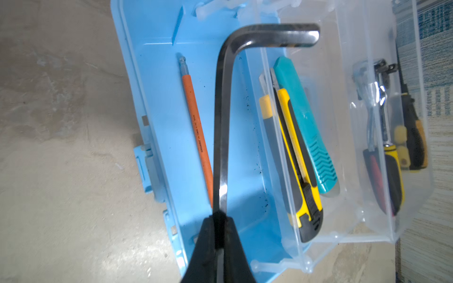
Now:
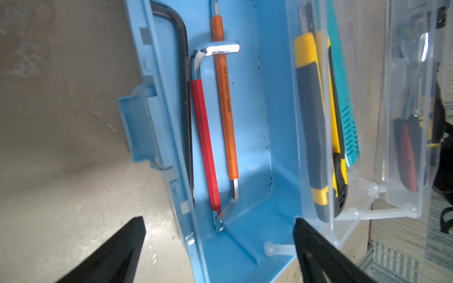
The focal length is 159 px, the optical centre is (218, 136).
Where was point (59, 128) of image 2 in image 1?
[83, 168]
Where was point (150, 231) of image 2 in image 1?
[146, 248]
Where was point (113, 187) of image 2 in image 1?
[118, 211]
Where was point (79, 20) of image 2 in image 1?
[100, 94]
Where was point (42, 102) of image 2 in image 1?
[74, 151]
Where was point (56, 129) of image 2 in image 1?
[81, 169]
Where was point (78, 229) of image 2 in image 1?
[92, 242]
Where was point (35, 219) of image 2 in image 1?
[64, 233]
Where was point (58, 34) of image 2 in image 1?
[86, 105]
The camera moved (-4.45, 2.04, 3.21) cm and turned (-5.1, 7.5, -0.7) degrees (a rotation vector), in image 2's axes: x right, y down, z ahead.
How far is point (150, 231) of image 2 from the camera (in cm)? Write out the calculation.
In image 1: (146, 248)
Lens distortion: small, but non-square pixels can throw off triangulation
Depth by eye: about 14.7 cm
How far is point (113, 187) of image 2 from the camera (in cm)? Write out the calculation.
In image 1: (118, 211)
Lens distortion: small, but non-square pixels can throw off triangulation
Depth by eye: about 12.9 cm
